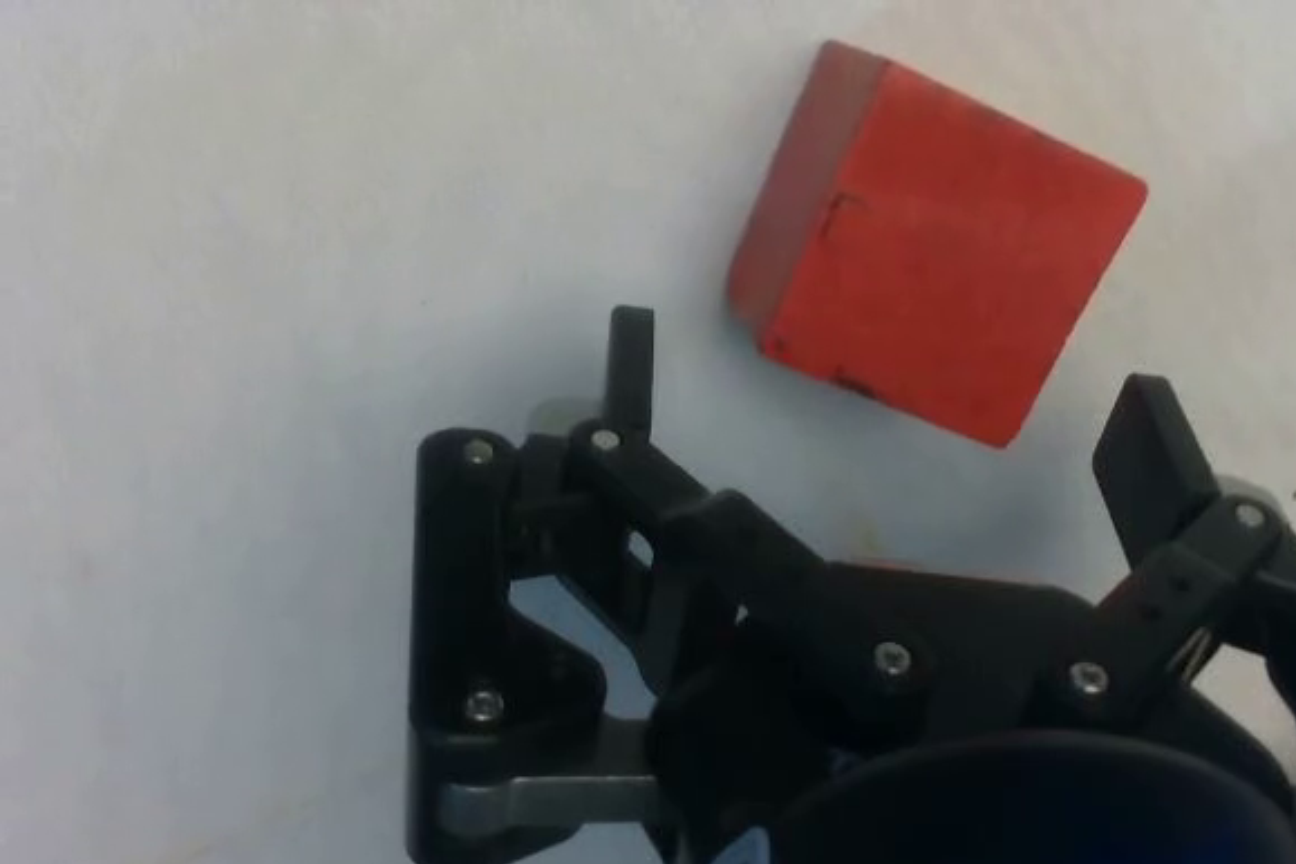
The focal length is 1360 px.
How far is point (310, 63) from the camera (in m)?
0.241
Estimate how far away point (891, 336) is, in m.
0.221
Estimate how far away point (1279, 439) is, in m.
0.295
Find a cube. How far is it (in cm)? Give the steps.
Position in the image: (938, 242)
Edge pixels: (856, 390), (990, 109)
Apparent size = sqrt((990 - 856)^2 + (390 - 109)^2) = 311 px
Real size ≈ 4.7 cm
Distance = focal length * real size / apparent size = 1360 * 4.7 / 311 = 20.6 cm
